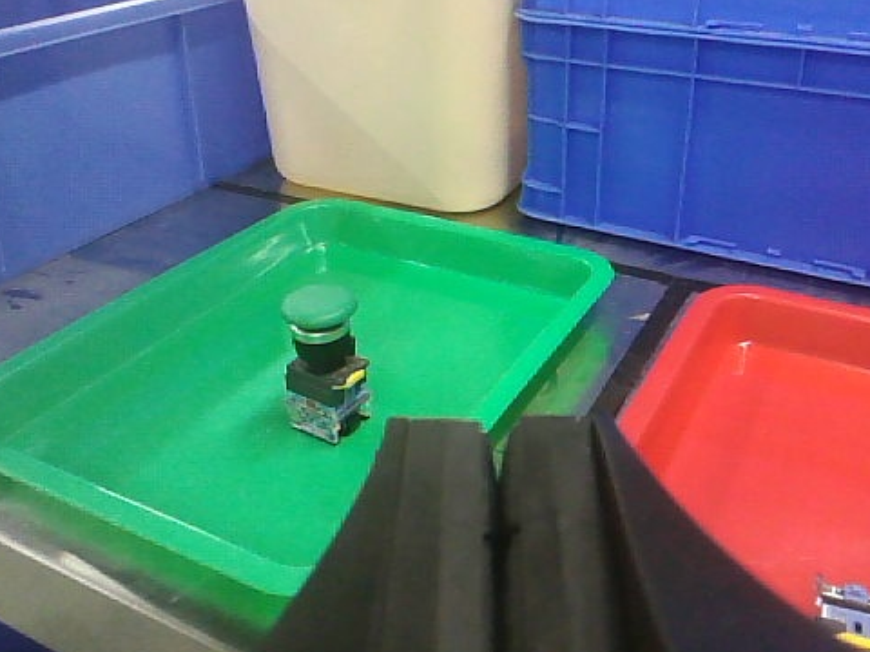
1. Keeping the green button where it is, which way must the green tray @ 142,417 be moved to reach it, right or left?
right
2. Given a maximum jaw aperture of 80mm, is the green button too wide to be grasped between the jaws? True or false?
False.
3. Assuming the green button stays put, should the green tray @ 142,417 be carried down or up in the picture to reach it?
up
